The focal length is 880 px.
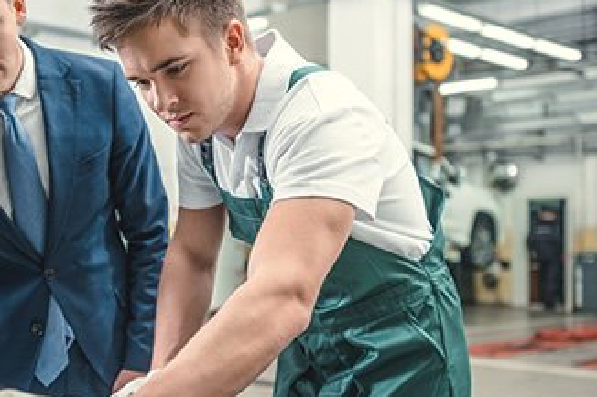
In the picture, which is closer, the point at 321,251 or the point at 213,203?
the point at 321,251

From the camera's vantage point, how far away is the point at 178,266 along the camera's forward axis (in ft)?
5.59

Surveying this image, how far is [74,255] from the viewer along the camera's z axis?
173 centimetres

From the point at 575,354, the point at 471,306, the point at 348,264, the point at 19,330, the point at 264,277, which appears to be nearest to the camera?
the point at 264,277

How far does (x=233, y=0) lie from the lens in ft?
4.39

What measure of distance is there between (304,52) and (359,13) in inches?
114

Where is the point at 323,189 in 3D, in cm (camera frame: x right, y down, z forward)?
(3, -1, 119)

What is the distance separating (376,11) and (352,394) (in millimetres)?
5906

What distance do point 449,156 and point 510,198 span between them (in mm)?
1287

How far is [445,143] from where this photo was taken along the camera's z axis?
12.9m

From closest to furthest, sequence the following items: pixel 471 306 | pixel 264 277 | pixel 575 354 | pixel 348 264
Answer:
pixel 264 277
pixel 348 264
pixel 575 354
pixel 471 306

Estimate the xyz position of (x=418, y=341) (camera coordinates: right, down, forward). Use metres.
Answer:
(0.20, 0.24, 1.50)

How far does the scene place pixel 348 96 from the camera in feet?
4.50

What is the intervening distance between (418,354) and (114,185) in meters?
0.73

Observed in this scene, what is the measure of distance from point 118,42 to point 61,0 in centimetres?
759

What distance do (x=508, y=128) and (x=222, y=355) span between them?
13.5 metres

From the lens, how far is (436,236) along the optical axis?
164cm

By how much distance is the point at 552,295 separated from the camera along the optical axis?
1306 cm

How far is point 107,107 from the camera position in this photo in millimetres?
1789

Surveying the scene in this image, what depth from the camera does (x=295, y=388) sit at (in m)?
1.64

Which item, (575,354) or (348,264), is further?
(575,354)

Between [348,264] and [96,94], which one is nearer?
[348,264]

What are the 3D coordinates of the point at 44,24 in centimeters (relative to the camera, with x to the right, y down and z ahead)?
(-238, -163, 817)
